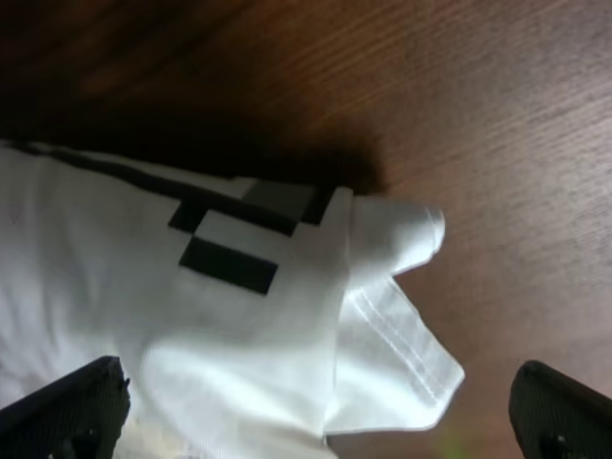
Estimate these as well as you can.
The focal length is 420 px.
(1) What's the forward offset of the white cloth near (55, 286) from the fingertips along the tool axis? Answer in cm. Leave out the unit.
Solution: 3.5
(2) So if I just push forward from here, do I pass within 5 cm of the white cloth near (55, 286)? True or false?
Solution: false
